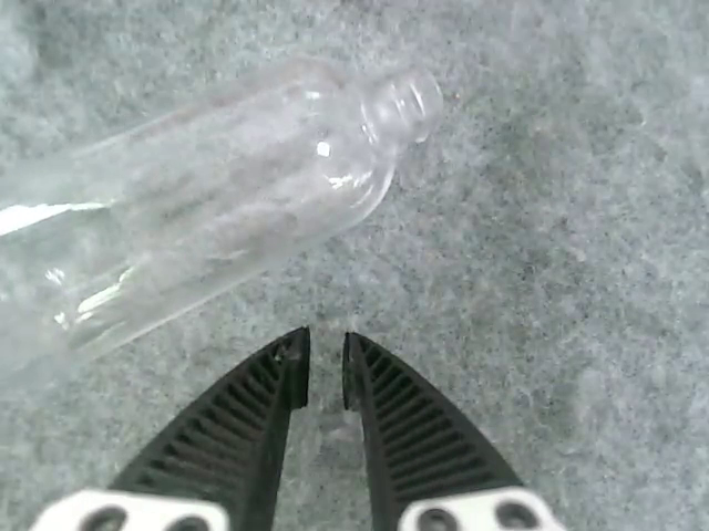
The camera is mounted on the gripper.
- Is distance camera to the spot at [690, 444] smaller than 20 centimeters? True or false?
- True.
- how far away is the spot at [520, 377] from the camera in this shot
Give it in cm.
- Around 14.6 centimeters.
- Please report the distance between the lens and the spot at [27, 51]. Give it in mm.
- 129 millimeters or so.
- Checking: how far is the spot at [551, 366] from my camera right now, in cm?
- 14.8 centimeters from the camera.
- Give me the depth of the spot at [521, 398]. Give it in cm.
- The depth is 14.5 centimeters.
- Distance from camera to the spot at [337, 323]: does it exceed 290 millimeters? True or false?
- False.
